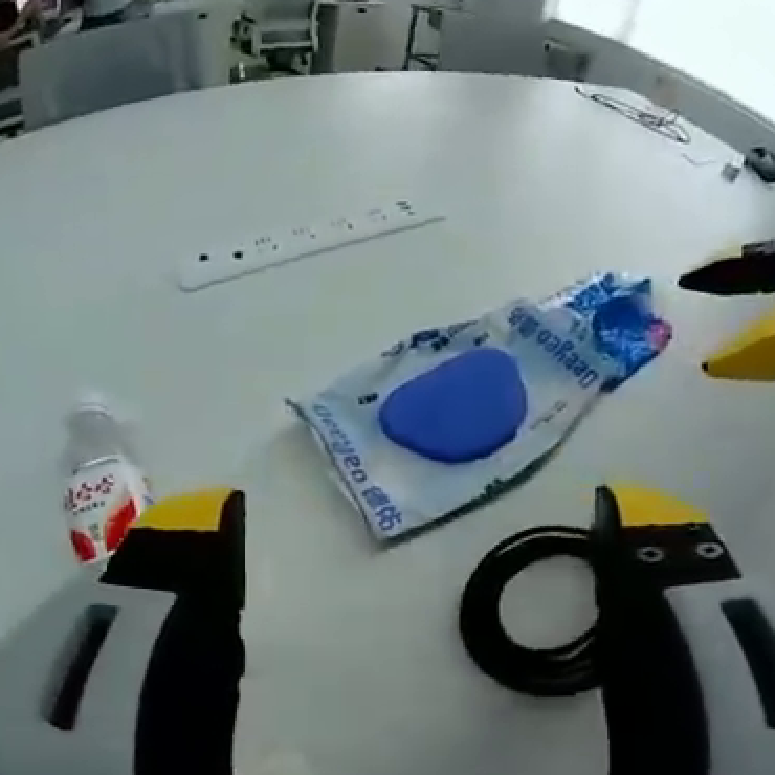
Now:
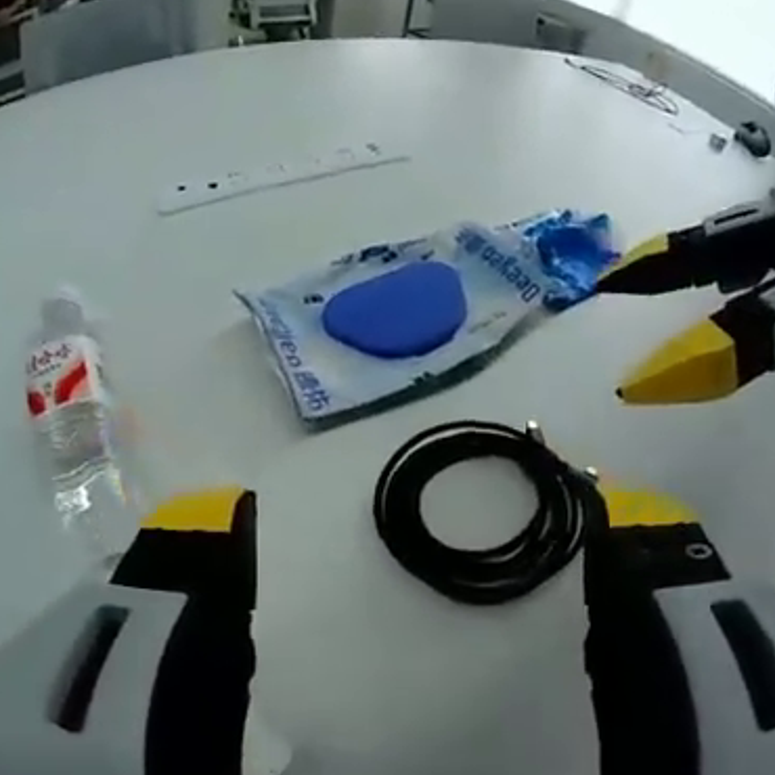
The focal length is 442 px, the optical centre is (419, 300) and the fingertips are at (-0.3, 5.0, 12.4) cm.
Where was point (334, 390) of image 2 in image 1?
[403, 505]
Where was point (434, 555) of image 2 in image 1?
[512, 658]
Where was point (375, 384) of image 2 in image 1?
[446, 495]
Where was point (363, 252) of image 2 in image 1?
[413, 338]
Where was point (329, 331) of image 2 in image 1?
[390, 436]
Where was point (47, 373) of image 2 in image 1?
[89, 512]
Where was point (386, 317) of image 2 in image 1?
[447, 416]
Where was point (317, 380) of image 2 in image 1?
[386, 496]
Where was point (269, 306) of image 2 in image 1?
[324, 414]
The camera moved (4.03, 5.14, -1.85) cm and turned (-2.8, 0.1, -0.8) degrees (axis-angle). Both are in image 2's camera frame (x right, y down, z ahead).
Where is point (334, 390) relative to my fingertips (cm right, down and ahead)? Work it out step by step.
Same point in image 1: (403, 505)
Lens distortion: too large to triangulate
Estimated depth ≈ 25.6 cm
Right of the camera ≈ -5.1 cm
Down from the camera ≈ 5.4 cm
From the fingertips = (right, down, depth) − fingertips = (-5.1, 5.4, 25.6) − (-0.3, 5.0, 12.4) = (-4.8, 0.4, 13.2) cm
Between the fingers? no
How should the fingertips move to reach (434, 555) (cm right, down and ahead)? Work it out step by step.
Same point in image 1: (512, 658)
Lens distortion: too large to triangulate
Estimated depth ≈ 20.2 cm
Right of the camera ≈ 0.8 cm
Down from the camera ≈ 13.2 cm
From the fingertips = (right, down, depth) − fingertips = (0.8, 13.2, 20.2) − (-0.3, 5.0, 12.4) = (1.1, 8.2, 7.8) cm
Between the fingers? no
